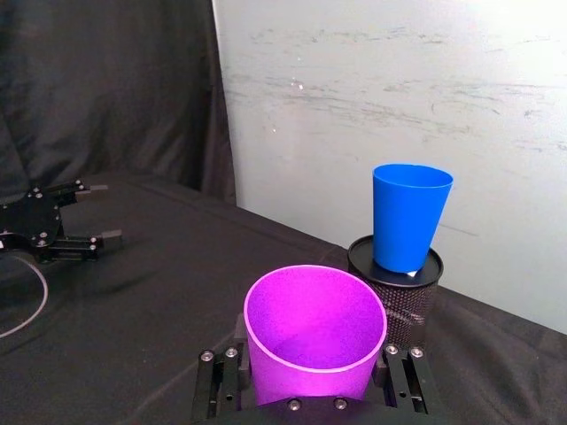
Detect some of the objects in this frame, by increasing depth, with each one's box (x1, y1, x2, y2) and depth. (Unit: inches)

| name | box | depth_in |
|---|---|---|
| blue cup | [373, 164, 453, 273] | 10.4 |
| black mesh container | [347, 236, 443, 349] | 11.4 |

